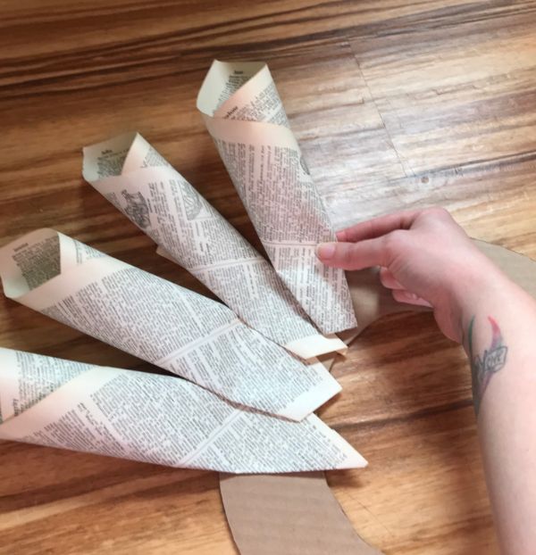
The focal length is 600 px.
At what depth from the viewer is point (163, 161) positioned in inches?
27.1

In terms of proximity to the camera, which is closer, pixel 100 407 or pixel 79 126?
pixel 100 407

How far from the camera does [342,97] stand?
30.7 inches

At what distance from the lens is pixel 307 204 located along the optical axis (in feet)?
2.23

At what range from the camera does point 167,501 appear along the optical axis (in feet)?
2.10

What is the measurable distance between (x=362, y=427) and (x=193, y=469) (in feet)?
0.63

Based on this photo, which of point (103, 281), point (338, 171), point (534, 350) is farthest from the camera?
point (338, 171)

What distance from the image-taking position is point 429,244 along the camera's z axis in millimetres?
610

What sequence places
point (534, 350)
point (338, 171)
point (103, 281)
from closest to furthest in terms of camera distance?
1. point (534, 350)
2. point (103, 281)
3. point (338, 171)

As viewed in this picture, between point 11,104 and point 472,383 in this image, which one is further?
point 11,104

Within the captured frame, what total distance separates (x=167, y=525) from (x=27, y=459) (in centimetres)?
17

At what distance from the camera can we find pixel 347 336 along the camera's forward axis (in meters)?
0.70

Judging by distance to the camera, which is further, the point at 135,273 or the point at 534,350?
the point at 135,273

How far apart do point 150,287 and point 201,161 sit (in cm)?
19

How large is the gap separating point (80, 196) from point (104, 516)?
1.20 ft

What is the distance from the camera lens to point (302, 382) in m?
0.67

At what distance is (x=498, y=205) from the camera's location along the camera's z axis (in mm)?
750

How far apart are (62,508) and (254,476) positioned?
0.67 ft

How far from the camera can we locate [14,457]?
2.13ft

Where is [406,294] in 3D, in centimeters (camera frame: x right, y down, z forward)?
(16, 2, 68)

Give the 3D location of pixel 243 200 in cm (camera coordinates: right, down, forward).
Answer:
(-3, -9, 69)

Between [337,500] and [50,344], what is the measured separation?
14.2 inches

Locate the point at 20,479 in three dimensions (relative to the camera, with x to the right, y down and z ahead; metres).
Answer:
(-0.26, 0.22, 0.64)
